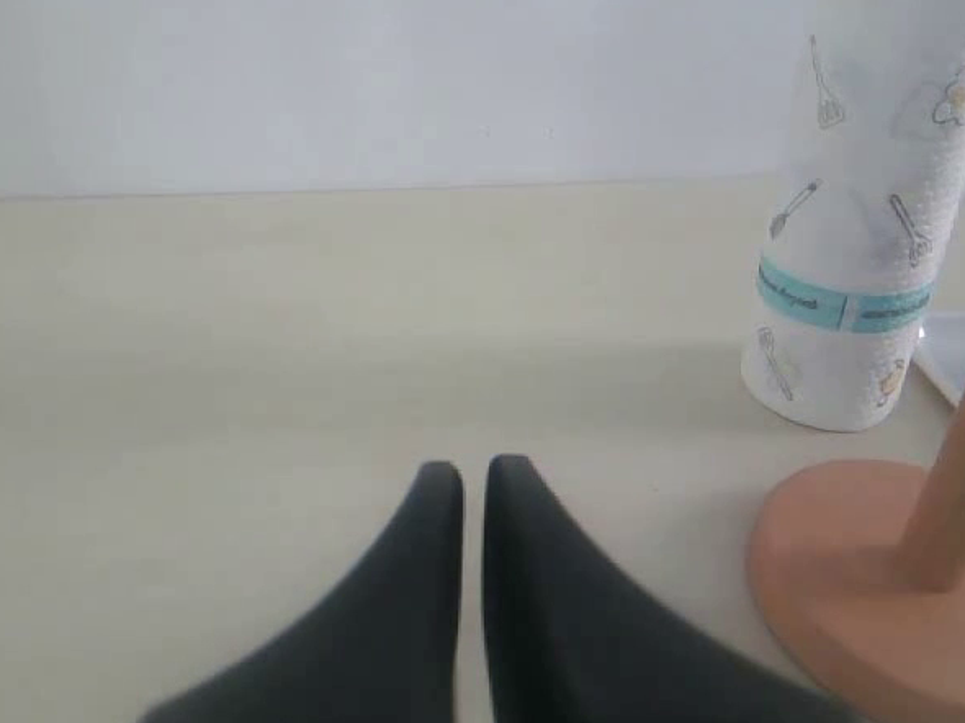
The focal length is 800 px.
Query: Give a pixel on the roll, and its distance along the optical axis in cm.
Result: 877,211, 35.4 centimeters
